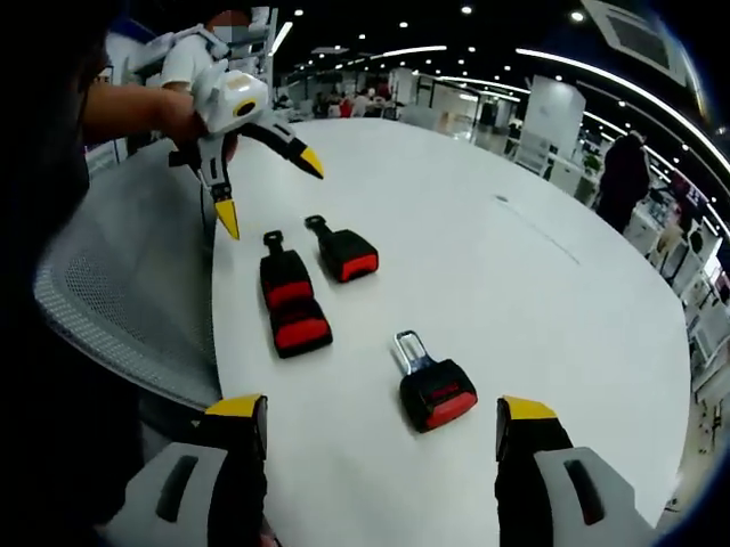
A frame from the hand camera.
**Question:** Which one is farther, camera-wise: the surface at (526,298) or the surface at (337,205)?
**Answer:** The surface at (337,205)

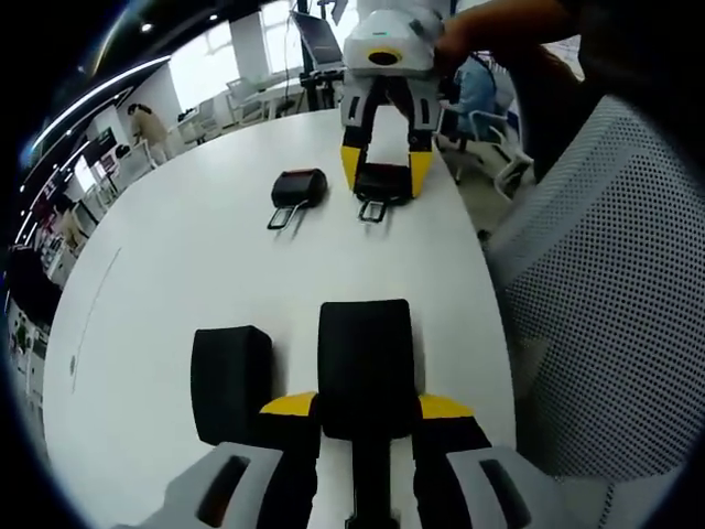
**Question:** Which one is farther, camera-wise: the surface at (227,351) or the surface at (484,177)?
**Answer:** The surface at (484,177)

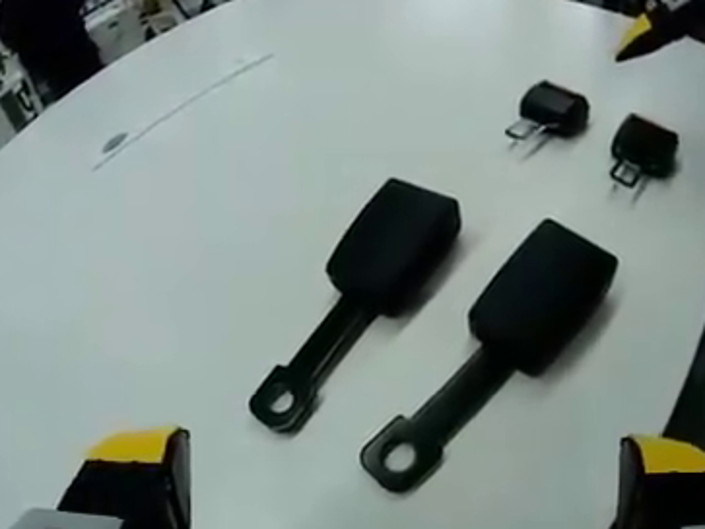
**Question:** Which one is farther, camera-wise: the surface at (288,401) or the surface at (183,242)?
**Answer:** The surface at (183,242)

